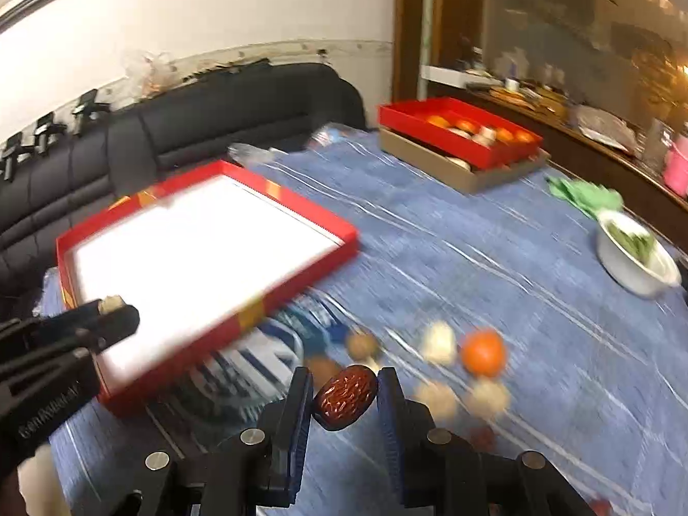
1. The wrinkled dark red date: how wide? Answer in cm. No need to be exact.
About 2 centimetres
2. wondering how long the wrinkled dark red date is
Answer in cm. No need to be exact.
About 3 centimetres
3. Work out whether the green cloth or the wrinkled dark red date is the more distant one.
The green cloth
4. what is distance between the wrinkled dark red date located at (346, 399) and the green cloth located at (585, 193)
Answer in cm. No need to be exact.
About 57 centimetres
